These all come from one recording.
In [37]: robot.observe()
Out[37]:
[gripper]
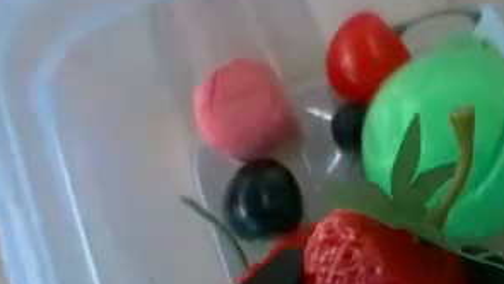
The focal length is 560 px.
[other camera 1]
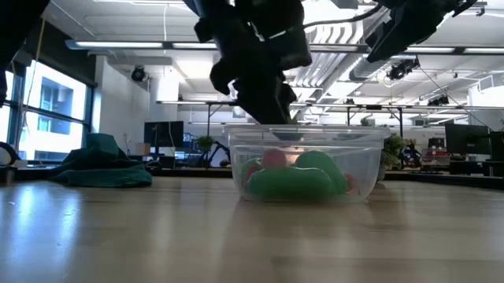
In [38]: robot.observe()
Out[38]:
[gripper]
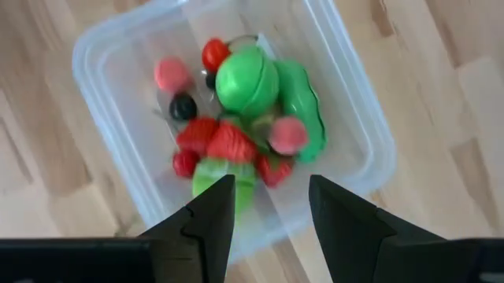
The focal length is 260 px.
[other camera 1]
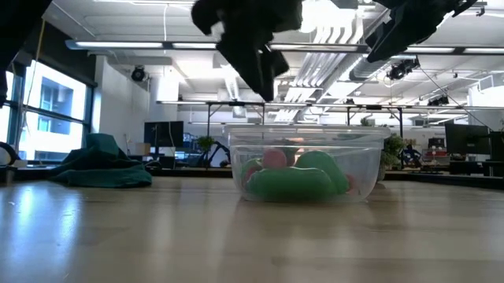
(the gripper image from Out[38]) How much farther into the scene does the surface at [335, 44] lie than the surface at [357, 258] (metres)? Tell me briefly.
0.166 meters more distance.

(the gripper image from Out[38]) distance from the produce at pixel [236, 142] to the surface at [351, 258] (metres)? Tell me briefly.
Close to 0.126 meters.

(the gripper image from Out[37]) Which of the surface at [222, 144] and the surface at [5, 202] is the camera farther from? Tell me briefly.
It would be the surface at [5, 202].

